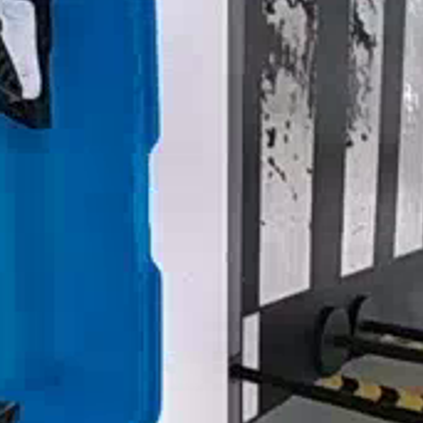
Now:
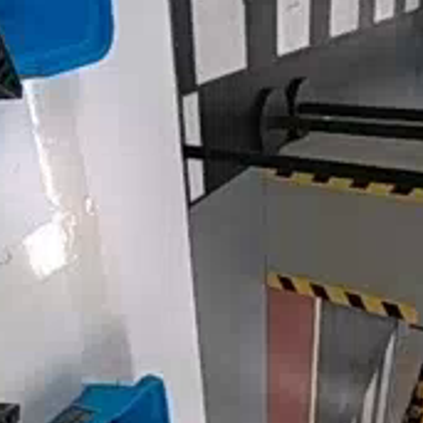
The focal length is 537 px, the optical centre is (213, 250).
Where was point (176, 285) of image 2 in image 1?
out of view
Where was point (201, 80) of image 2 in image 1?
[264, 302]
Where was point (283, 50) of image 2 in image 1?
[347, 271]
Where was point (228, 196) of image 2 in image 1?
[281, 420]
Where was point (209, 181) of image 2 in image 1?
[263, 402]
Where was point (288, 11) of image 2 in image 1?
[353, 234]
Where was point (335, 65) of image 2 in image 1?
[399, 282]
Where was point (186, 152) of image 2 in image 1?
[242, 376]
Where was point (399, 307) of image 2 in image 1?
out of view
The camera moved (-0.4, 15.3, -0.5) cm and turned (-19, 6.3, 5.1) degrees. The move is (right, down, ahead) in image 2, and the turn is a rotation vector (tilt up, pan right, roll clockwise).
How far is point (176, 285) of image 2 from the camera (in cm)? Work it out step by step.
In image 1: out of view, so can't triangulate
Depth ≈ 68.0 cm
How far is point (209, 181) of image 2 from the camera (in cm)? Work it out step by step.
In image 1: (263, 402)
Lens distortion: small
With the camera's turn undone = (263, 402) rotated by (19, -6.3, -5.1) degrees = (208, 218)
Disparity in y = 218 - 181 = 37 px
Pixels from centre = 218 - 250 = -32 px
Depth = (focal length × move down - pixels from centre × move ahead) / disparity = (537 × 15.3 - (-32) × (-0.5)) / 37 = (8216.1 - 16) / 37 = 8200.1 / 37 = 221.6 cm
